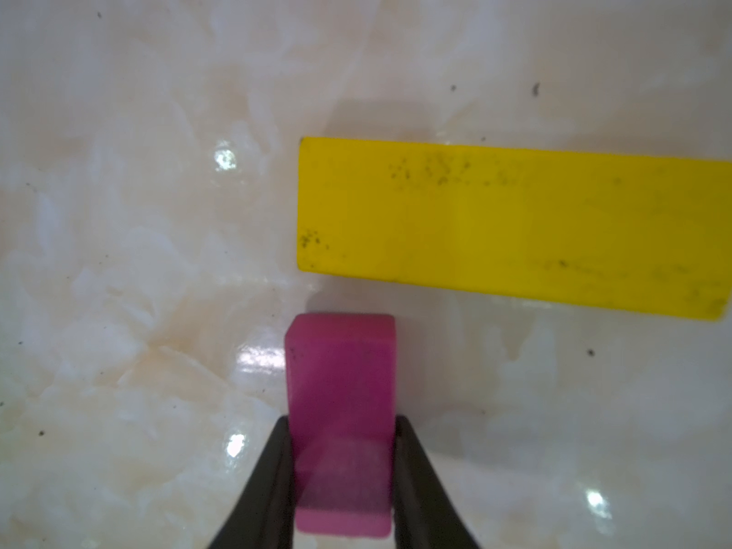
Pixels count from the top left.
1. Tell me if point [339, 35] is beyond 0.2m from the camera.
No
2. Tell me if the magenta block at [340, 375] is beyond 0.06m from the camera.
Yes
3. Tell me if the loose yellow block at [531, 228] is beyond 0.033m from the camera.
Yes
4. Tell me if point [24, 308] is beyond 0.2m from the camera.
No
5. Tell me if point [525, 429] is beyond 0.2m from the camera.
No
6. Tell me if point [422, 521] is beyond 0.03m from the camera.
Yes
